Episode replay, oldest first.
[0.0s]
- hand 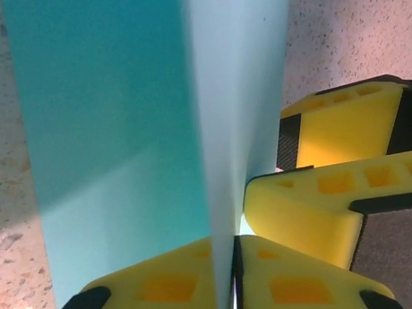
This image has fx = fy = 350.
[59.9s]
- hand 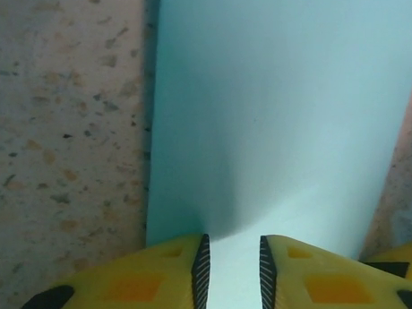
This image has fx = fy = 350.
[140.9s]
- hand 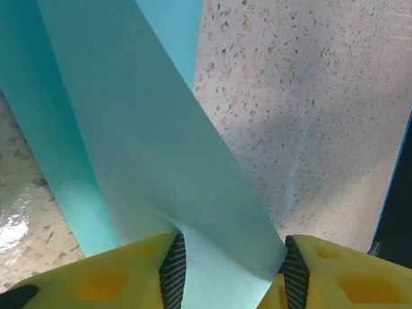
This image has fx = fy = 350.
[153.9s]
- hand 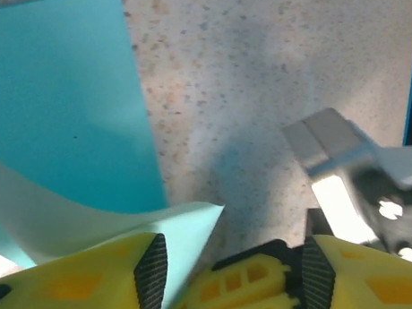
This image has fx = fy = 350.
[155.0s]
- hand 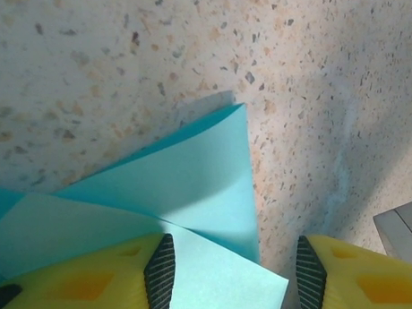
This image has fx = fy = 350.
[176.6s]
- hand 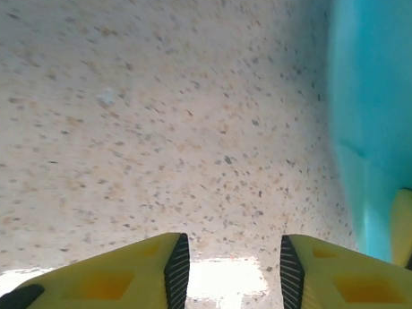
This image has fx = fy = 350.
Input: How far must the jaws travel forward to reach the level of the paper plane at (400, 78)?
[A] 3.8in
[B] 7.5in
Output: [A] 3.8in
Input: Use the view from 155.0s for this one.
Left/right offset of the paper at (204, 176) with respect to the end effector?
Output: 0.4in to the left
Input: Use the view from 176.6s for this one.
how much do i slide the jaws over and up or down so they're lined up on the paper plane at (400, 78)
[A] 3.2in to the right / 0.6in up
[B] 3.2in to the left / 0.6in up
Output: [A] 3.2in to the right / 0.6in up
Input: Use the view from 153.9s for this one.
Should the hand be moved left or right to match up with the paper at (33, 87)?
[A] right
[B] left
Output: [B] left
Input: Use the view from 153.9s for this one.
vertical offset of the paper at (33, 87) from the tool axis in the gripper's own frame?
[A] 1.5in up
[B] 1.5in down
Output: [A] 1.5in up
